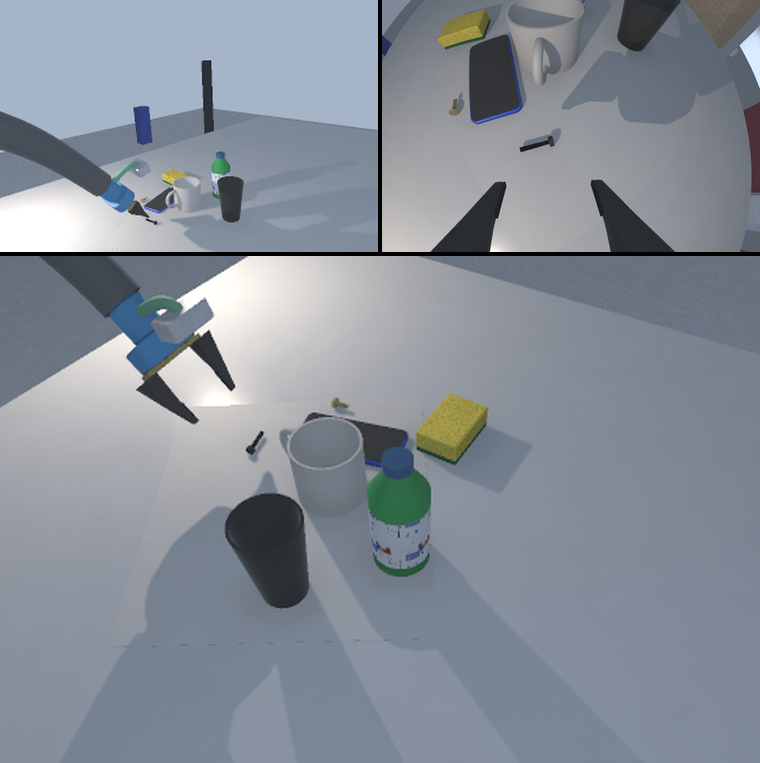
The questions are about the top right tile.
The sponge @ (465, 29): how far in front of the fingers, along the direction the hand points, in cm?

17.3 cm in the pointing direction.

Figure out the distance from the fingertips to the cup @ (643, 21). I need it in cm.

22.2 cm, roughly.

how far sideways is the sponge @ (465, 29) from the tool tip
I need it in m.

Looks like 0.136 m left.

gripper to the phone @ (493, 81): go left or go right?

Easy: left.

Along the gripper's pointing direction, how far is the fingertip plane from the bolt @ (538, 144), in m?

About 0.067 m.

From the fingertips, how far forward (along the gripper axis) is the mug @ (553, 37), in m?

Around 0.078 m to go.

